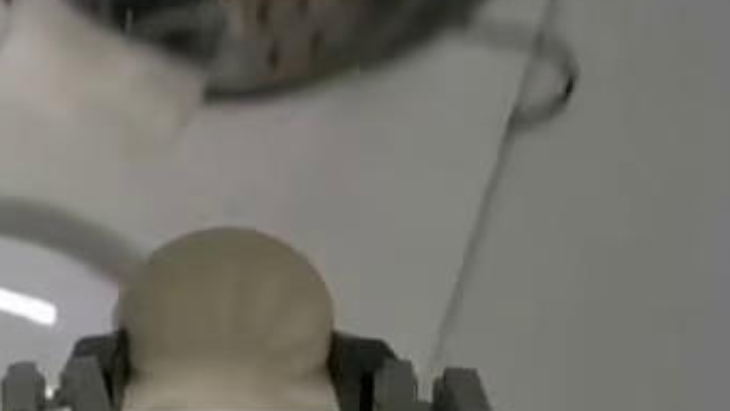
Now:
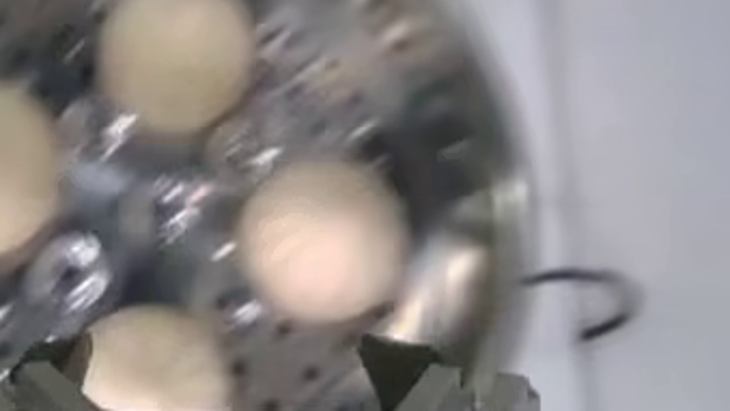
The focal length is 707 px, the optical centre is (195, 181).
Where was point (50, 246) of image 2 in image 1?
out of view
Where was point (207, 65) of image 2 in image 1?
out of view
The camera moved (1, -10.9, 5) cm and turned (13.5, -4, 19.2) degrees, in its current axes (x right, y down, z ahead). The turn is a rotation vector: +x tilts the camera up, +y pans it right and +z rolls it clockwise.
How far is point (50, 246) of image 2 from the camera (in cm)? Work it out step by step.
In image 1: out of view, so can't triangulate
Estimated depth: about 31.8 cm
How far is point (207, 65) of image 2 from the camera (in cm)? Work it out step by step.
In image 1: out of view, so can't triangulate
Estimated depth: about 31.6 cm
